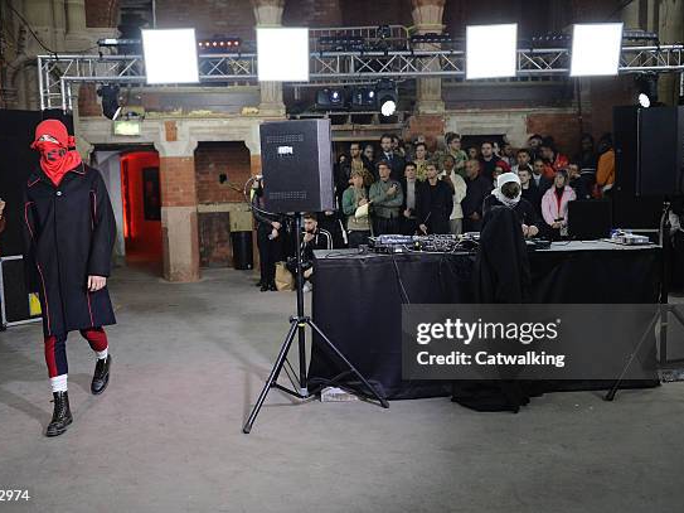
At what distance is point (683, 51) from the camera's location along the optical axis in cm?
915

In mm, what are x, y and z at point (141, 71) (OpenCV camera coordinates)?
(-2793, -2582, 9548)

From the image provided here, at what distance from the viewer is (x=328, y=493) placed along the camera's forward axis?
10.9 ft

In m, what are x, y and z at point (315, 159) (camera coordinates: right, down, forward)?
(-0.17, -0.62, 4.40)

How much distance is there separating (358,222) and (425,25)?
395cm

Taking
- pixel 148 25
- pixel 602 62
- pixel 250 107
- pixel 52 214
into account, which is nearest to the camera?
pixel 52 214

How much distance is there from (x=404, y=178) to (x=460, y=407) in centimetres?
523

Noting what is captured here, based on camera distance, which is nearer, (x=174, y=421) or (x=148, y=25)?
(x=174, y=421)

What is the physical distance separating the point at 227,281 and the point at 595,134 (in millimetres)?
6666

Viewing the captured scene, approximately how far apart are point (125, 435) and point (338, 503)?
5.28 feet

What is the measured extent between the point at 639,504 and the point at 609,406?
1.45 metres

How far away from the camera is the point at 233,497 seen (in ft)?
10.9

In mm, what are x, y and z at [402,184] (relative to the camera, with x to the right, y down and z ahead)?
(812, -966, 9254)

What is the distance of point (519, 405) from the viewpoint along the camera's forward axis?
4.53 meters

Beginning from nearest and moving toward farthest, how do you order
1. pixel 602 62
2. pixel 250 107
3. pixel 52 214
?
pixel 52 214 < pixel 602 62 < pixel 250 107

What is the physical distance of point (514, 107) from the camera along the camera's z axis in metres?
12.0

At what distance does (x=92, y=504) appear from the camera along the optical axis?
10.7 feet

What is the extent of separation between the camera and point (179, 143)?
11121 mm

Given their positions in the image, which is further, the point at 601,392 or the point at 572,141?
the point at 572,141

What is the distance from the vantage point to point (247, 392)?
5.00 metres

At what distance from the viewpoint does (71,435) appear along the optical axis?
4.18 meters

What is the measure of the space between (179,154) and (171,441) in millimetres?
7774

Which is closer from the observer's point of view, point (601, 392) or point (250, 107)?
point (601, 392)
